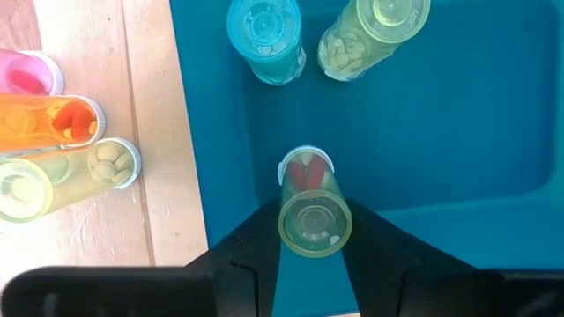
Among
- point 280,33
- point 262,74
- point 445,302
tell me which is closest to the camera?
point 445,302

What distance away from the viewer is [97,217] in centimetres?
15.9

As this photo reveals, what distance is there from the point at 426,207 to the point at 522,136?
64 mm

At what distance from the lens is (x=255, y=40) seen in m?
0.09

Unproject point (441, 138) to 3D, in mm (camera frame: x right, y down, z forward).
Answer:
(85, -12, 154)

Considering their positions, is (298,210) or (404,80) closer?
(298,210)

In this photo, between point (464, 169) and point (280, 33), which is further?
point (464, 169)

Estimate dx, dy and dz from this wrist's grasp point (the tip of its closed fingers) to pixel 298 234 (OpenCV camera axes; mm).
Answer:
(-6, 6, -16)

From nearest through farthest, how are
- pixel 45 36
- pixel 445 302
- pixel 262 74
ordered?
pixel 445 302 < pixel 262 74 < pixel 45 36

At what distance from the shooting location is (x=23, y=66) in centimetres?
14.1

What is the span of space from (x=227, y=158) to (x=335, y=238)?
0.06 meters

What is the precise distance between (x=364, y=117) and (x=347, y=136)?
0.01m

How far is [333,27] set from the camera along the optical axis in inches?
4.58

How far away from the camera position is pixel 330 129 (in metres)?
0.15

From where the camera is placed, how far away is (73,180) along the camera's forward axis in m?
0.11

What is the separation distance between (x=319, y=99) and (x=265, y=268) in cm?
10.2

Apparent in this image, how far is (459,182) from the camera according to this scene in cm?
15.8

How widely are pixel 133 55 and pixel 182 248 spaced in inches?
4.23

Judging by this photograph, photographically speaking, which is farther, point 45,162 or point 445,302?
point 45,162

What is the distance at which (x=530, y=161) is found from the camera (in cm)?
15.7

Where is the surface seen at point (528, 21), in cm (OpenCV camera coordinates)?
(12.5, -7.1, 14.6)

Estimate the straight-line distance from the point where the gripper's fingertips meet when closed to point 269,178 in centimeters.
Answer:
5.2

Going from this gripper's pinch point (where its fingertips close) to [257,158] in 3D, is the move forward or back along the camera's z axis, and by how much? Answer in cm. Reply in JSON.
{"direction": "forward", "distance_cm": 4.5}

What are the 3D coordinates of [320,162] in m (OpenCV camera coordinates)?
(0.015, 0.001, 0.122)

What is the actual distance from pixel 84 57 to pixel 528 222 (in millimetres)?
254

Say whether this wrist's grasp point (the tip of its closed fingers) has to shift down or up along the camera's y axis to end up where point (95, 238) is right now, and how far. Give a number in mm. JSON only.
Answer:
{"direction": "down", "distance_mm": 25}

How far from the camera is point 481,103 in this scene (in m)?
0.15
